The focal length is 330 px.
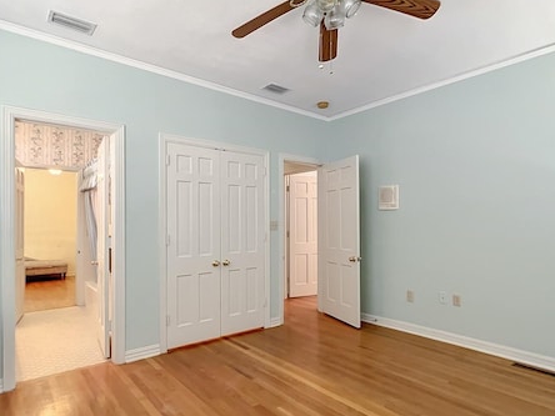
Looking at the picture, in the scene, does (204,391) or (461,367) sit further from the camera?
(461,367)

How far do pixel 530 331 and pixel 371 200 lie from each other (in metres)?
2.11

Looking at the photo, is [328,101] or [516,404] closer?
[516,404]

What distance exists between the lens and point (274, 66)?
133 inches

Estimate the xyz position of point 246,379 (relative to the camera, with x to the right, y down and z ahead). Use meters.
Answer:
(-0.26, 1.43, 2.75)

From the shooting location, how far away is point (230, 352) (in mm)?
3307

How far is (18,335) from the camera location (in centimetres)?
368

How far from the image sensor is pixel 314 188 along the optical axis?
6.33 metres

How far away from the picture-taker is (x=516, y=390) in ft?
8.67

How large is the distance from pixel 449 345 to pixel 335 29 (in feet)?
10.8

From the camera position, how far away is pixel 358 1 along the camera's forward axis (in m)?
1.93

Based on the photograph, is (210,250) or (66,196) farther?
(66,196)

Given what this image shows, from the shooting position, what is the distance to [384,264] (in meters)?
4.28

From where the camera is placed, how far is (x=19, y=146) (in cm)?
456

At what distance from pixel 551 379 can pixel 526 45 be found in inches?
113

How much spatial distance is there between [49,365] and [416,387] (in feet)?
10.5

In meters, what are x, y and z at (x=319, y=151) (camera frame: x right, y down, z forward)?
(0.59, -0.80, 4.88)

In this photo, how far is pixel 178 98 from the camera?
3.48 metres

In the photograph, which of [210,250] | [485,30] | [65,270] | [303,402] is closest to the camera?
[303,402]

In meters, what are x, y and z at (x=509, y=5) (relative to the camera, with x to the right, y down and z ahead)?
(1.66, -1.45, 2.52)

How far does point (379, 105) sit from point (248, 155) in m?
1.82

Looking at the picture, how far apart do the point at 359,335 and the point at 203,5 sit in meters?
3.60

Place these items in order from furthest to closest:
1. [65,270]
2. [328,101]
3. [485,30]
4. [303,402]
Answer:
1. [65,270]
2. [328,101]
3. [485,30]
4. [303,402]
